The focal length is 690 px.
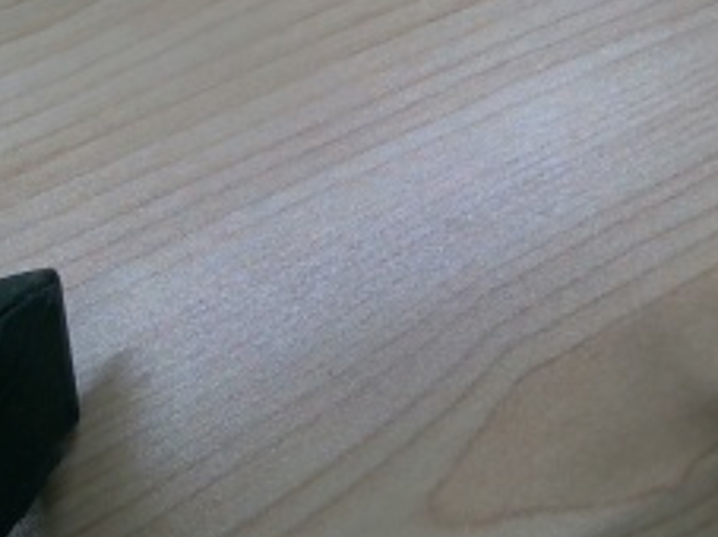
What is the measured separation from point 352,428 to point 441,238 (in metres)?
0.03

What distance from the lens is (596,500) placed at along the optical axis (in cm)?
9.5

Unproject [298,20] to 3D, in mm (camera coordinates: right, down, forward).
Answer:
(-12, -47, 130)

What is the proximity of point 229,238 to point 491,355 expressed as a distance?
4.5 cm

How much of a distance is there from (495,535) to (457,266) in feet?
0.13

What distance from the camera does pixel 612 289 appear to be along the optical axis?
0.355 ft

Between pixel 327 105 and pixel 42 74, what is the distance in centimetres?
5.3

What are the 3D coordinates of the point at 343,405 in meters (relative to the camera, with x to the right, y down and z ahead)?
(-0.002, 0.020, 0.099)

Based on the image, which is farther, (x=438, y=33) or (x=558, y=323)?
(x=438, y=33)

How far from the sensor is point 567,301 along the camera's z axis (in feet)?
0.35

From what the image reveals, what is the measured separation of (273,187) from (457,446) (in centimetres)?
5.0

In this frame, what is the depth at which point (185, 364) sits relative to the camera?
0.331 ft

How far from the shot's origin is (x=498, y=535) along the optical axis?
9.2 centimetres

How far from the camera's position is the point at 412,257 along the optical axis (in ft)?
0.36

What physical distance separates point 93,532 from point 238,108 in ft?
0.23

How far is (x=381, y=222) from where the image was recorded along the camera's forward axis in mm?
112

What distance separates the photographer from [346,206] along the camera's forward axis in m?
0.11

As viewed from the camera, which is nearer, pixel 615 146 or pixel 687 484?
pixel 687 484

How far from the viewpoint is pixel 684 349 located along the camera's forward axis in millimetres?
104

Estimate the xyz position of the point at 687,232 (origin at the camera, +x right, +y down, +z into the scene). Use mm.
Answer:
(53, -6, 113)

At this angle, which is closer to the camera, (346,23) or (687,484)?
(687,484)
